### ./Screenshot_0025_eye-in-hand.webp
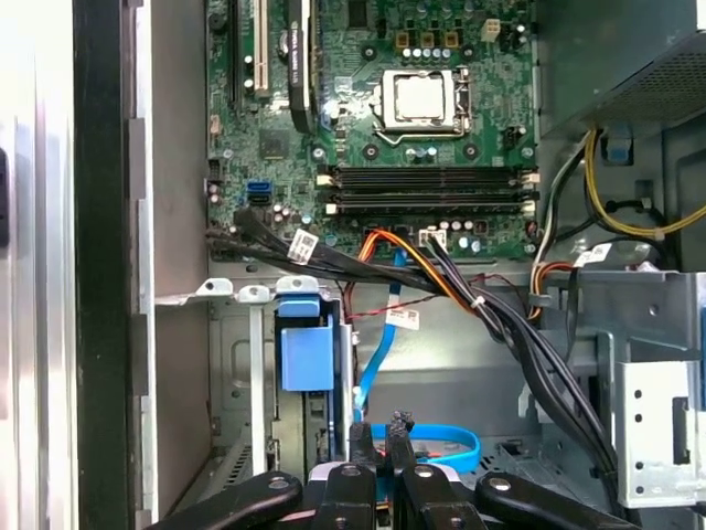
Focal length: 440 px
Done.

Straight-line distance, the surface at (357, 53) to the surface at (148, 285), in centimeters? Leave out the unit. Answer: 24.3
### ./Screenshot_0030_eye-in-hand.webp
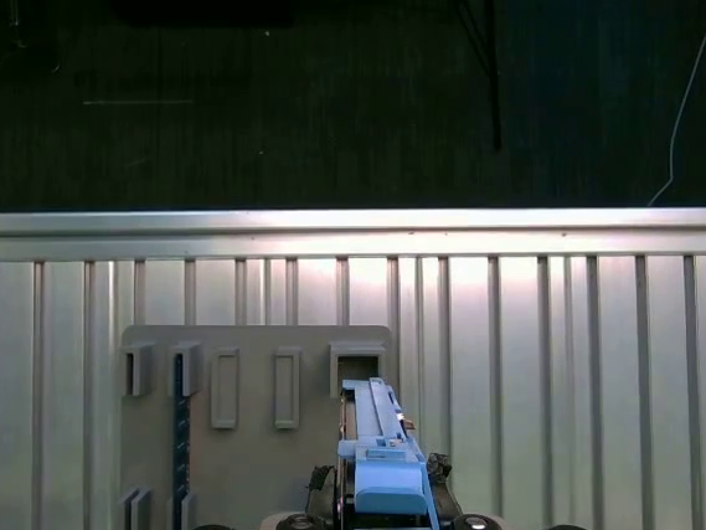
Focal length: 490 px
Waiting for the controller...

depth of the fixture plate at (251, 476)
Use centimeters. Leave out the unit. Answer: 36.5
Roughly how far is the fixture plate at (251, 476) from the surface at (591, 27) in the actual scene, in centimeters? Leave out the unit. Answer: 134.6
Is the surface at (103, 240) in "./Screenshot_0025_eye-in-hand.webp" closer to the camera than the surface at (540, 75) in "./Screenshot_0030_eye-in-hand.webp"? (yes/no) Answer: Yes
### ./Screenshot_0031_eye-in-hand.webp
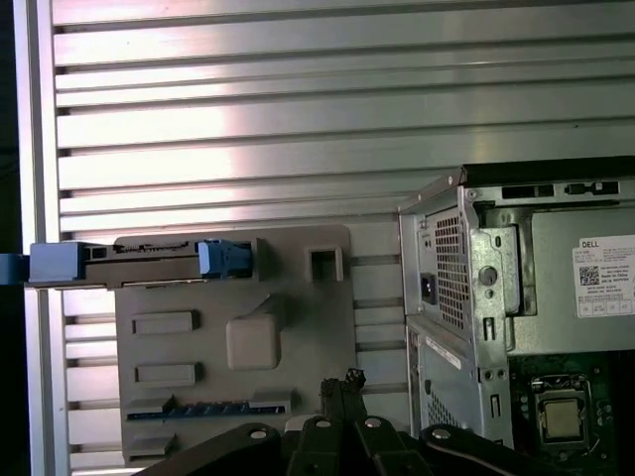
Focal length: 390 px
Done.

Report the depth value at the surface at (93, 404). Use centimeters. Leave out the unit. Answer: 36.5
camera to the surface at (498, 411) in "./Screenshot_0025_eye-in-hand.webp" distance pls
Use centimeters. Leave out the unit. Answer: 34.3
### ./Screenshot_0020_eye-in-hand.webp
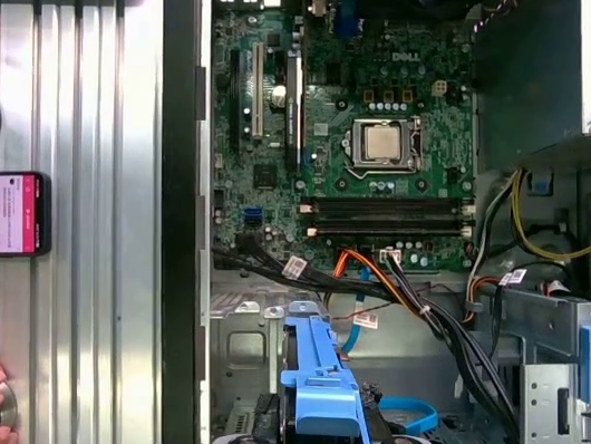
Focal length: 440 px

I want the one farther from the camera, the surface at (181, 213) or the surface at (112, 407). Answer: surface at (112, 407)
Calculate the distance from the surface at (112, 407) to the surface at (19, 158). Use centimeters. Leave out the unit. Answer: 25.5
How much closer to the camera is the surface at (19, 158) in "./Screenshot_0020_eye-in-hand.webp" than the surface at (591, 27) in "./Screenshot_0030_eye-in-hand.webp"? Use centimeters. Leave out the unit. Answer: 83.0
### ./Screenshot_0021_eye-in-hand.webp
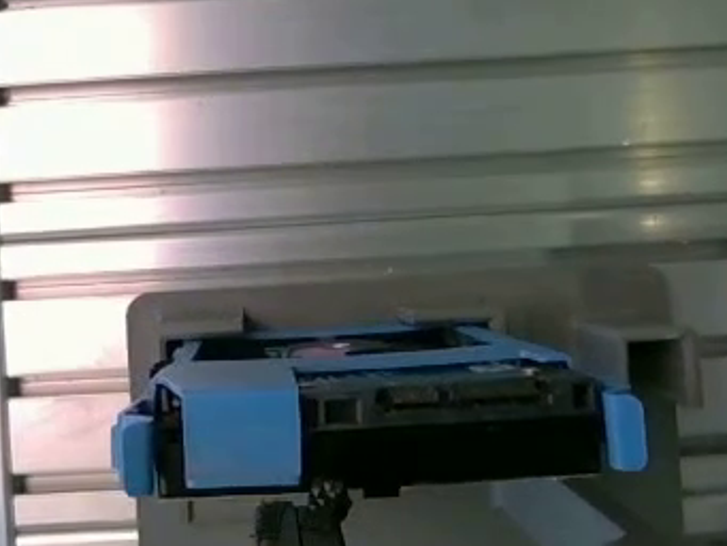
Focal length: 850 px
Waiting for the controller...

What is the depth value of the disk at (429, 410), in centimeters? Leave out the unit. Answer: 19.8
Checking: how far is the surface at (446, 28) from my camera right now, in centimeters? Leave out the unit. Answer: 34.9
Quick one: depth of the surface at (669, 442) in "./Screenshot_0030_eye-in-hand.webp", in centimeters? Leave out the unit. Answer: 38.4
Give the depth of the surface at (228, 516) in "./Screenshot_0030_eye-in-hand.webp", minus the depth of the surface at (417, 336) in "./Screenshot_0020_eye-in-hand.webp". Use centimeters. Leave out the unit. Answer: -6.3
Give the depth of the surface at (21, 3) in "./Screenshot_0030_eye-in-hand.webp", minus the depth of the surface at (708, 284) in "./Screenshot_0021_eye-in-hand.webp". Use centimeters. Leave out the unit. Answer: 84.3
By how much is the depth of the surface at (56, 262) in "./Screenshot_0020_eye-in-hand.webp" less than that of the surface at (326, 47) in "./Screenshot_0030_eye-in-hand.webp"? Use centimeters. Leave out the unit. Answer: 79.8
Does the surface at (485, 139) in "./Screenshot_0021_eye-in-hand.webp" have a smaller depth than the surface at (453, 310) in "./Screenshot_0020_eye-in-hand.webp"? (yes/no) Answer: Yes
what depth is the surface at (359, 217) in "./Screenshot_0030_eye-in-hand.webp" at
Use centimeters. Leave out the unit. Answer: 38.8
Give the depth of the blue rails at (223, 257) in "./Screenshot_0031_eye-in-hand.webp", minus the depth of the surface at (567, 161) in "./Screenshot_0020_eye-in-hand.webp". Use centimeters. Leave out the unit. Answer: -14.7
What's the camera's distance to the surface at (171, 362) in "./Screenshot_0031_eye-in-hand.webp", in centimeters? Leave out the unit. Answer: 35.4
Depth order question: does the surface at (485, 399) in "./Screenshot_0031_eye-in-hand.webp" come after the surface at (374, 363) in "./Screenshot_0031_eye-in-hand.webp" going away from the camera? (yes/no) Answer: No
